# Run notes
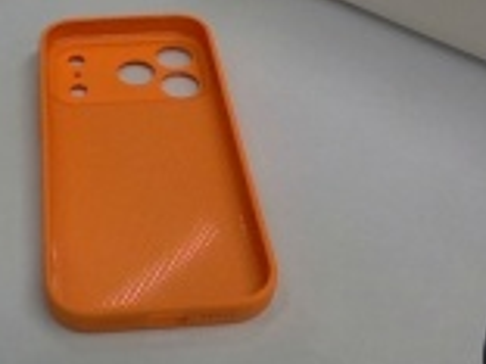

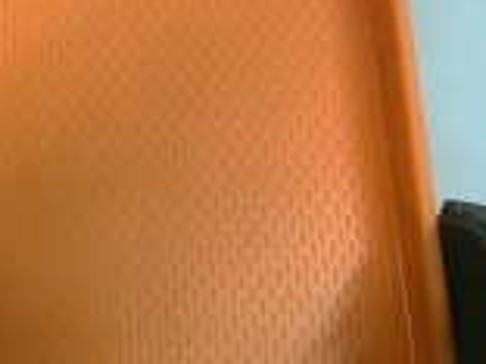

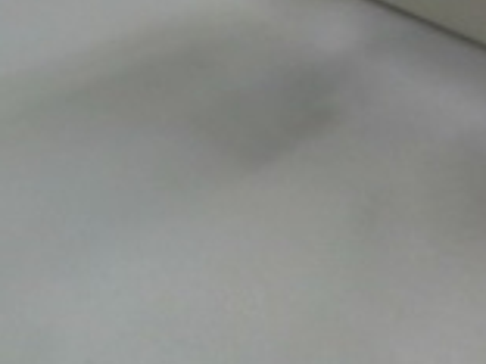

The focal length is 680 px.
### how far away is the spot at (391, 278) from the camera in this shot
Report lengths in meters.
about 0.259 meters

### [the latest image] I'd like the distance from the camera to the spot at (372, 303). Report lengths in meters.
about 0.247 meters

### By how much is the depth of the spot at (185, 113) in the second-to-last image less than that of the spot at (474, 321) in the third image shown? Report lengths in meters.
0.153 meters

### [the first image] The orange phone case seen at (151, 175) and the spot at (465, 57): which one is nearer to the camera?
the orange phone case seen at (151, 175)

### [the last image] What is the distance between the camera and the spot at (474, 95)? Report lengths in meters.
about 0.375 meters

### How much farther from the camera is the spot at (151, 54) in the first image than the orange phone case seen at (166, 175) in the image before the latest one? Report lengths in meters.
0.210 meters

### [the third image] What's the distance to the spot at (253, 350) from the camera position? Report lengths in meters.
about 0.221 meters

